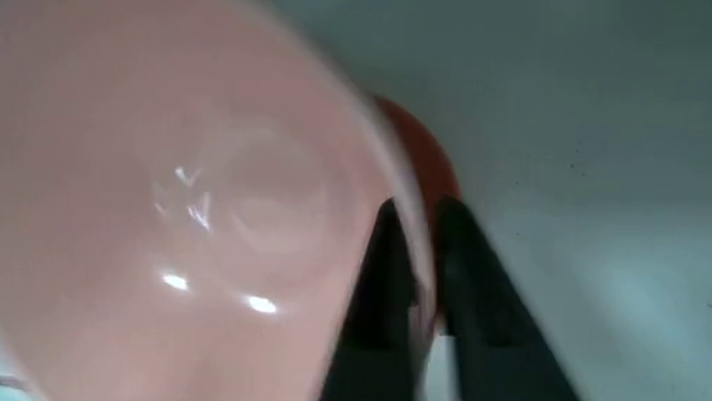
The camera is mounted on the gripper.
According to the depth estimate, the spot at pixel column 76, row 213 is 16.0 centimeters from the camera.
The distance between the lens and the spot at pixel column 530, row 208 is 18.6 centimeters.
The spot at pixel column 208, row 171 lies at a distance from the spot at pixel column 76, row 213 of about 4.4 centimeters.
